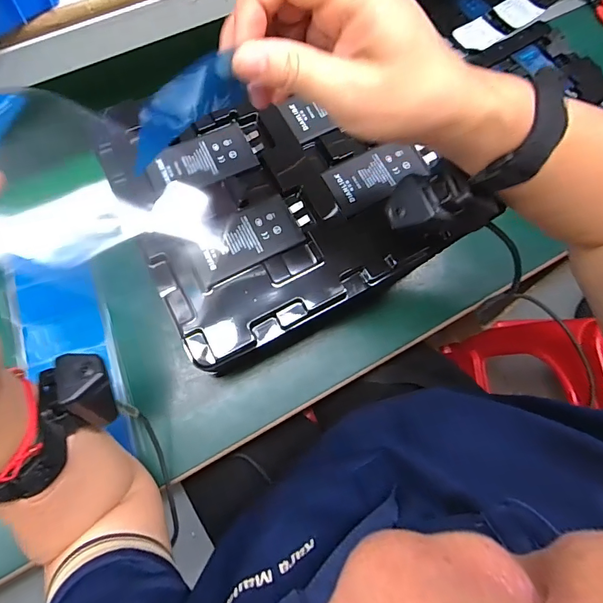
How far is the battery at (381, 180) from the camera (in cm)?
34.0
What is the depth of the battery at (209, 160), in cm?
33.6
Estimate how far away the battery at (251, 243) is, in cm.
31.6
